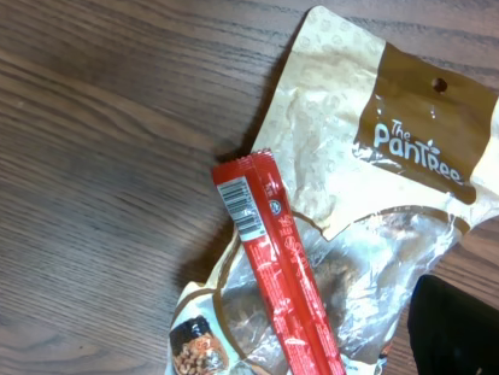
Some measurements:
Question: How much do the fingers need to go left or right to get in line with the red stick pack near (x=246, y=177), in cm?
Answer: right: 2.7 centimetres

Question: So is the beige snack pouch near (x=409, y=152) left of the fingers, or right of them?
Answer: right

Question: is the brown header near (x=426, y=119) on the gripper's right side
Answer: yes

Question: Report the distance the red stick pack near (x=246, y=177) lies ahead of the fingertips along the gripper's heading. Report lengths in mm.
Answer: roughly 106 millimetres

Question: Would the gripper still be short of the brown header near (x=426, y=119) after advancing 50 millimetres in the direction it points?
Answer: yes

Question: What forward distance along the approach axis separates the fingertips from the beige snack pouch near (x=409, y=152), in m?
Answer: roughly 0.103 metres

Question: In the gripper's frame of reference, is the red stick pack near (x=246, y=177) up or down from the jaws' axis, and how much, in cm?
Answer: down: 2.5 centimetres

